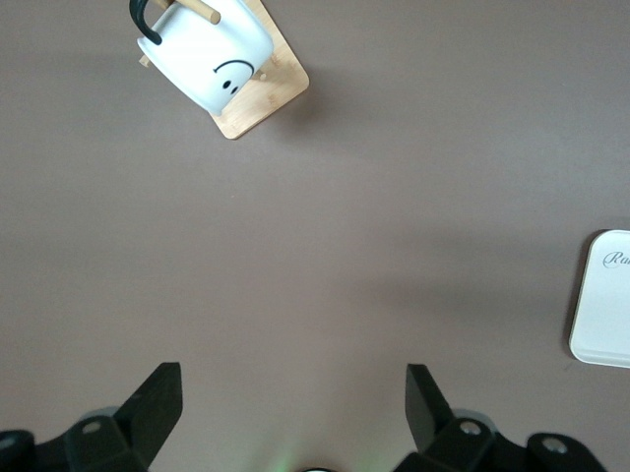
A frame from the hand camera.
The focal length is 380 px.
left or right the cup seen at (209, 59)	left
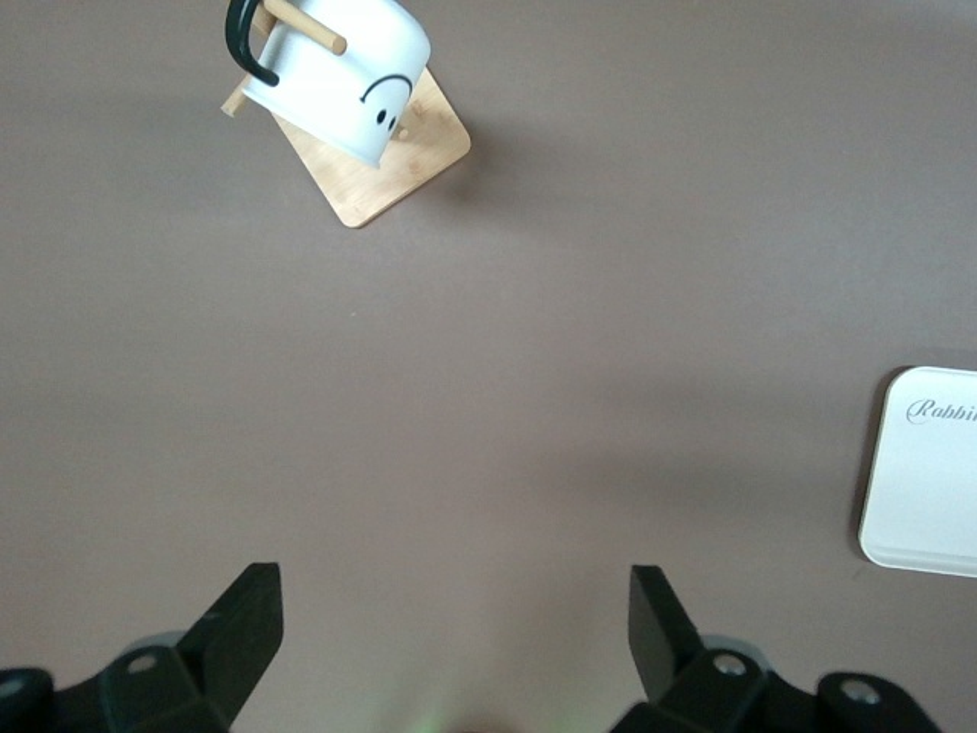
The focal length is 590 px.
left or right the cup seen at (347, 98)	left
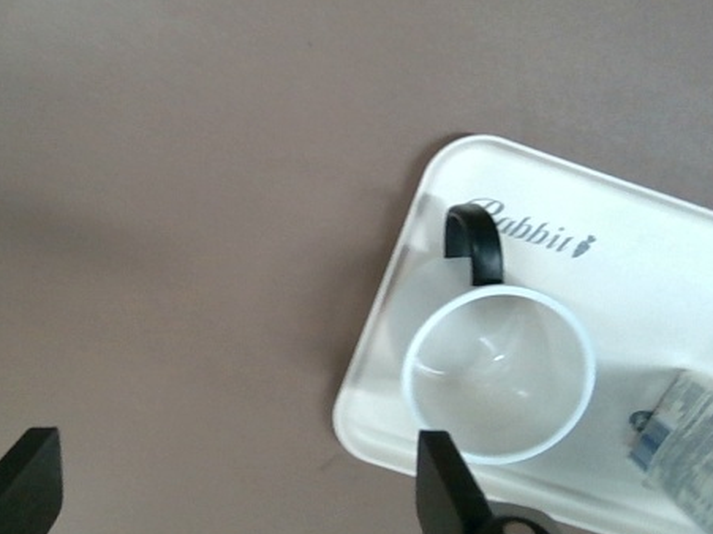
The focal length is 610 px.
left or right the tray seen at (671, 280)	right
